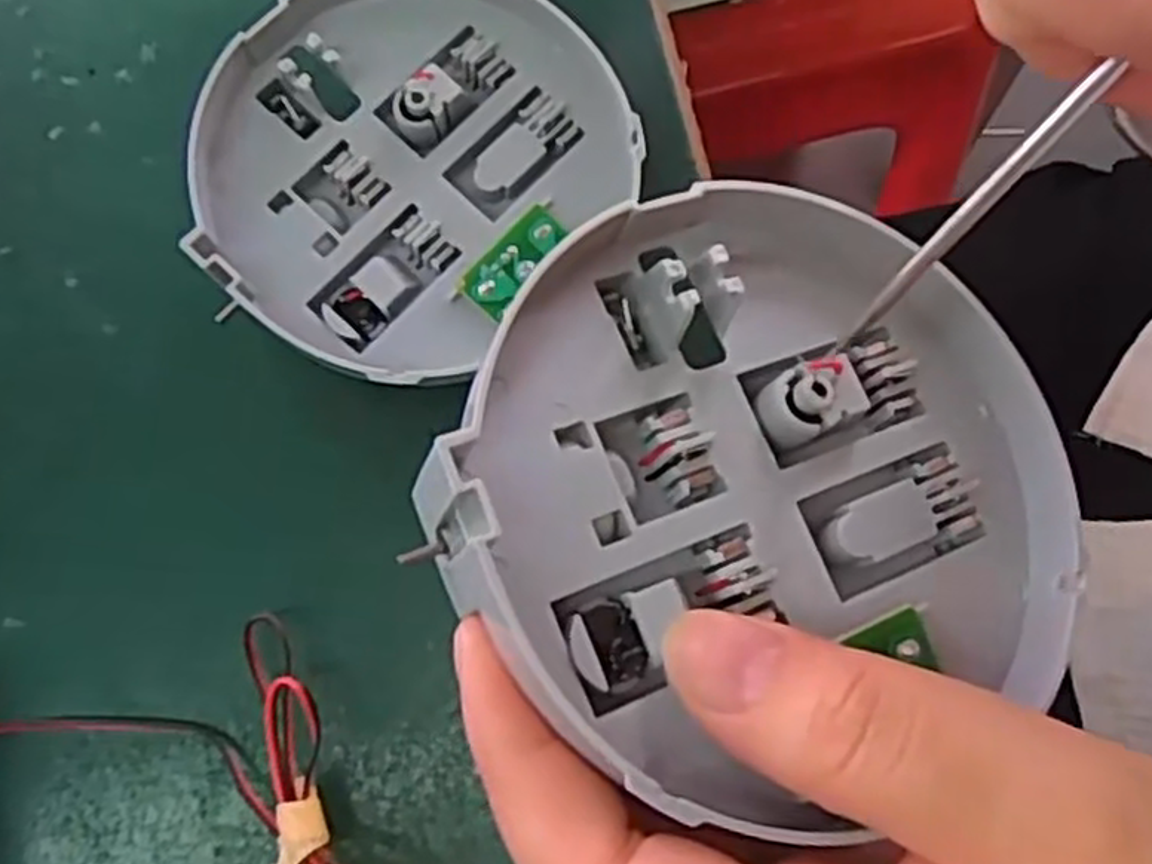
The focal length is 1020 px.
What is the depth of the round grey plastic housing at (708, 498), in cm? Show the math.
Endpoints: (623, 203), (1036, 708)
Real span: about 10.9 cm
Span in pixels = sqrt((1036 - 623)^2 + (708 - 203)^2) = 652 px
Depth = focal length * real span / span in pixels = 1020 * 10.9 / 652 = 17.1 cm
